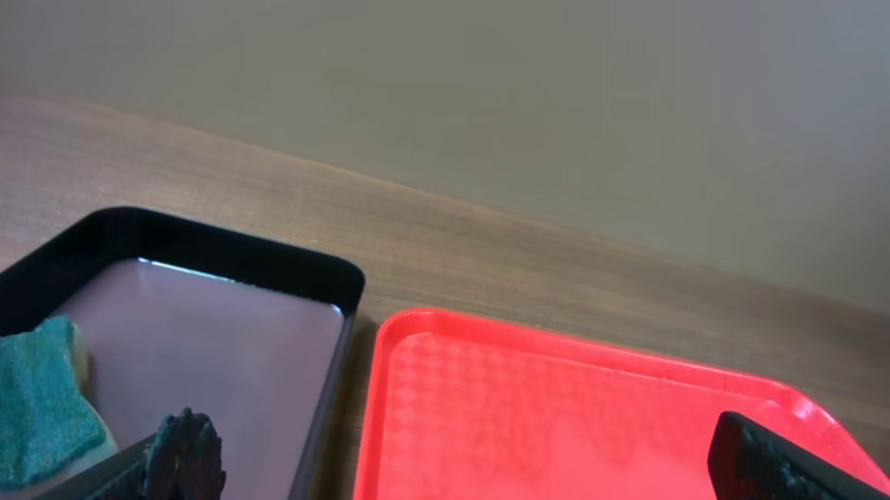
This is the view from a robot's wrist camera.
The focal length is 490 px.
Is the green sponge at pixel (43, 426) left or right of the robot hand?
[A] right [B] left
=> [B] left
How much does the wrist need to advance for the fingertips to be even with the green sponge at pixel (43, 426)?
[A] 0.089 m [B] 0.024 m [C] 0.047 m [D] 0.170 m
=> [A] 0.089 m
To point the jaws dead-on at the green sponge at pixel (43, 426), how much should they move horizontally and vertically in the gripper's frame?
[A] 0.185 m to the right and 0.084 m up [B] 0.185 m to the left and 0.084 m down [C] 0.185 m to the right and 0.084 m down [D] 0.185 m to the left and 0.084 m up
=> [B] 0.185 m to the left and 0.084 m down
